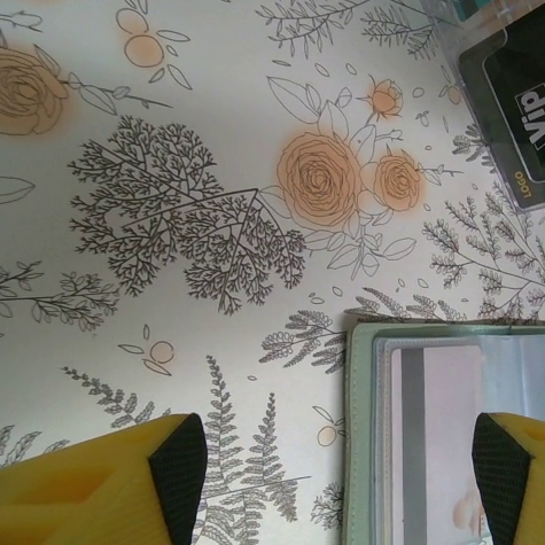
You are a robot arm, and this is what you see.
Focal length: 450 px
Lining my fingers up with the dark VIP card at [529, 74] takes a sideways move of 3.6 in to the right.
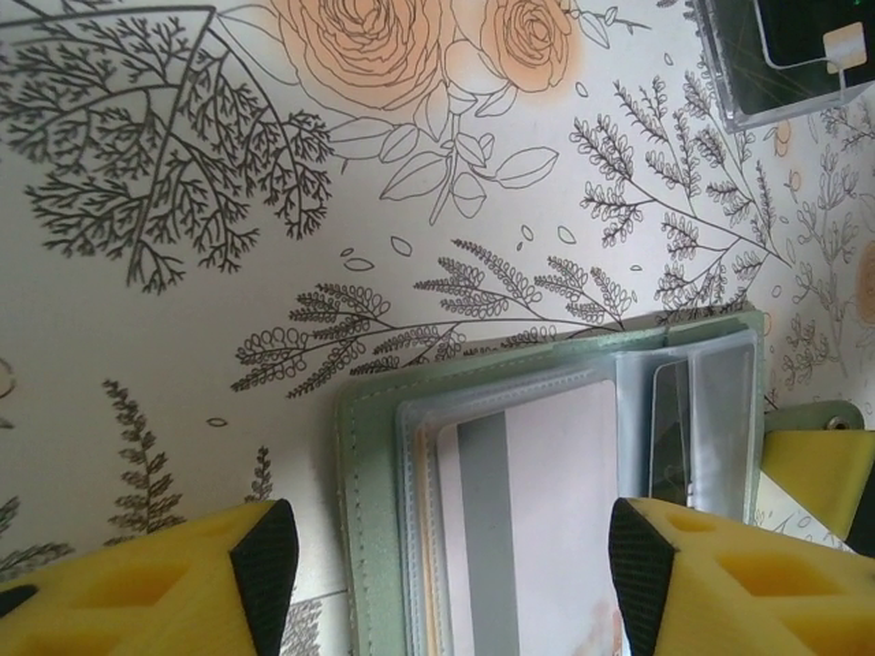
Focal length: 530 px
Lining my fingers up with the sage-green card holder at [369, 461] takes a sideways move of 0.7 in to the left.
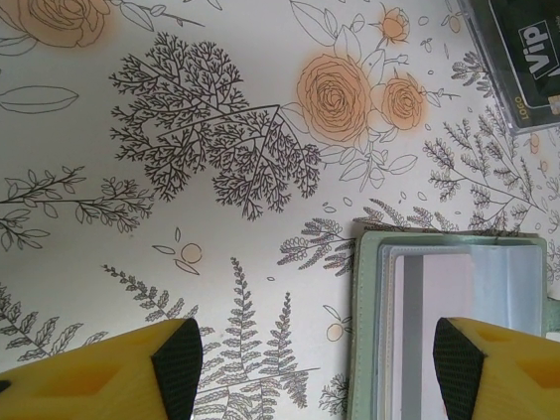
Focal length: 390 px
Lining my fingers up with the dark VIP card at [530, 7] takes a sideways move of 4.4 in to the right.
